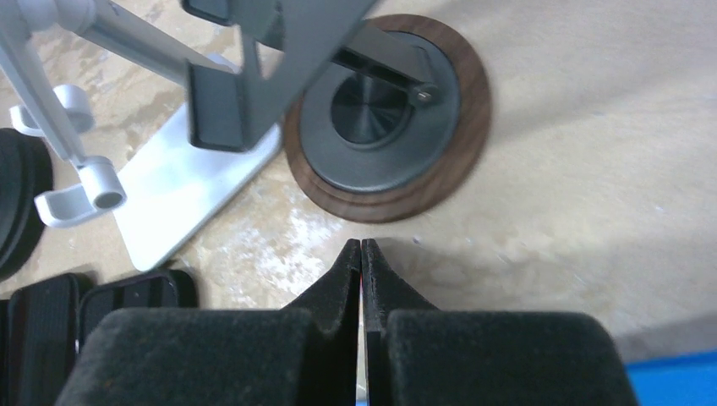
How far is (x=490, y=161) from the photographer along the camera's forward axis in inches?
5.57

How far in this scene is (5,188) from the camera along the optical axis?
0.787 ft

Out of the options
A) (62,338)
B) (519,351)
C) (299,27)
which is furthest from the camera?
(62,338)

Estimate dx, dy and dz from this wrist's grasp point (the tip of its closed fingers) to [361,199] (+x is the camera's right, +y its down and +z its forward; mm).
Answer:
(0, -19, 6)

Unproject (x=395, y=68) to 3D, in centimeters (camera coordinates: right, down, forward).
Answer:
(1.0, -4.6, 12.0)

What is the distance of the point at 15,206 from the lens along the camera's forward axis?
233 mm

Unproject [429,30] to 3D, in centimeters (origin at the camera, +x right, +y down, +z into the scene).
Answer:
(2.7, -7.5, 15.4)

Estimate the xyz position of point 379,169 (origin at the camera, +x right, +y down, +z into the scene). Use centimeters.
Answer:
(0.6, -1.6, 15.0)

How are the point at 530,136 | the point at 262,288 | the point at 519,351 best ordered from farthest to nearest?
the point at 262,288
the point at 530,136
the point at 519,351

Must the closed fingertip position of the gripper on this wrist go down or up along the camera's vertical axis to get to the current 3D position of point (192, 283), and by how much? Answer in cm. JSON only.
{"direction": "down", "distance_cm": 2.2}

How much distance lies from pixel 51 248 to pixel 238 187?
158mm

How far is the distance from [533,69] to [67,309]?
267 mm

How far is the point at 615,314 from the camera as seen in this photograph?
11.8 centimetres

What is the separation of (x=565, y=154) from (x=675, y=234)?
0.04 meters

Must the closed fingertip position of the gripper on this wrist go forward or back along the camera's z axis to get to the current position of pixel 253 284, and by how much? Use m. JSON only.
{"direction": "forward", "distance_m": 0.023}

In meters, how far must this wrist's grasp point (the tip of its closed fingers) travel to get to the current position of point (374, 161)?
0.04

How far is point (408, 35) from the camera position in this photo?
15.4 cm

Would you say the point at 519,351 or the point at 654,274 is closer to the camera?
the point at 519,351

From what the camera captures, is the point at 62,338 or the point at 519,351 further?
the point at 62,338

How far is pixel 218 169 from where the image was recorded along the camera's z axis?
0.603ft

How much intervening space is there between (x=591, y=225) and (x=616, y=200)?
12mm

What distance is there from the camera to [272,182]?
0.586ft

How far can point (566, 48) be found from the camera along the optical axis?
0.14 meters

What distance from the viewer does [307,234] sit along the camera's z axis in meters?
0.17

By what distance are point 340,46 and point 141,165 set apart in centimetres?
18.4

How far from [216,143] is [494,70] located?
0.11 meters
